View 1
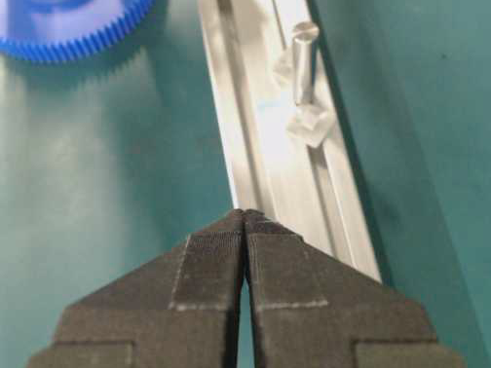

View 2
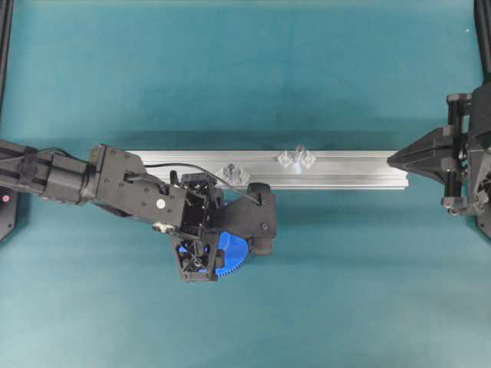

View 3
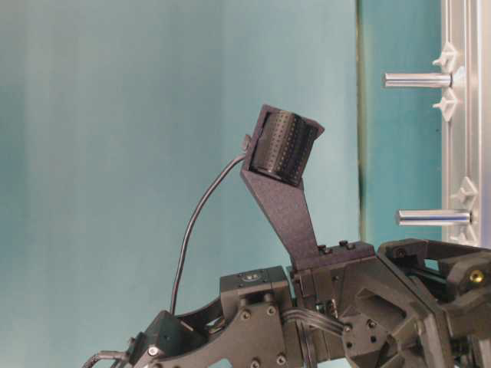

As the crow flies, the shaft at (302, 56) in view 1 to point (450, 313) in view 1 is 5 in.
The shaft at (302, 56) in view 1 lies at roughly 11 in from the camera.
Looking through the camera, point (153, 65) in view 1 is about 14 in away.
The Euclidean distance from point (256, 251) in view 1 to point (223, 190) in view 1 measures 8 in.
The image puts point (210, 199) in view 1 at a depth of 13 in.
